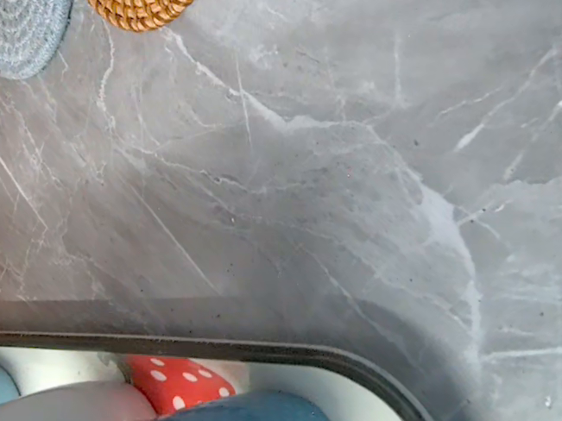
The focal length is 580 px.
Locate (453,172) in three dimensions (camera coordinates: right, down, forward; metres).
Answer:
(0.055, -0.013, 0.185)

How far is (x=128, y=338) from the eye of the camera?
0.892ft

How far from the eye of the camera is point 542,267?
0.175 m

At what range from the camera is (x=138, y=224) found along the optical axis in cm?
28.2

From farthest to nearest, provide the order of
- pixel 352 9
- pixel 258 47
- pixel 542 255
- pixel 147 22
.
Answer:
pixel 147 22 → pixel 258 47 → pixel 352 9 → pixel 542 255

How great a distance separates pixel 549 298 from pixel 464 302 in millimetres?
26

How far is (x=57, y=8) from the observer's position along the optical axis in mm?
286

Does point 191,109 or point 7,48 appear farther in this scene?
point 7,48

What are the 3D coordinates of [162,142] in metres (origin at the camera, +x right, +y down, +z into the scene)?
(-0.054, -0.030, 0.264)

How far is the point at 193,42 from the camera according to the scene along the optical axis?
0.800 feet

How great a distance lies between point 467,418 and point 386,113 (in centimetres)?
9.6

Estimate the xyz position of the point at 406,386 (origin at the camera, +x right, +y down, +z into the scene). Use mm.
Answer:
(43, 54, 209)

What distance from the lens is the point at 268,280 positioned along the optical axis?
0.783ft

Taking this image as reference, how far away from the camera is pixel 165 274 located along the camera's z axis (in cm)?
27.6

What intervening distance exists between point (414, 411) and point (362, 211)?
0.062m

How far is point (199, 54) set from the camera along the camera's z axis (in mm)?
242

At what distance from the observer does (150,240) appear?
27.9 centimetres

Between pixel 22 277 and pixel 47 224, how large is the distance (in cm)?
4.3

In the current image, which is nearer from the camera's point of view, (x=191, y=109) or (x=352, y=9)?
(x=352, y=9)

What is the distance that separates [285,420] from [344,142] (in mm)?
92

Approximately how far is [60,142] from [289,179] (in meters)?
0.151

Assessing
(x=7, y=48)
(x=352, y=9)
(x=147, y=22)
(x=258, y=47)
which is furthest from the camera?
(x=7, y=48)

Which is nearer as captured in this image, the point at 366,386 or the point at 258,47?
the point at 366,386
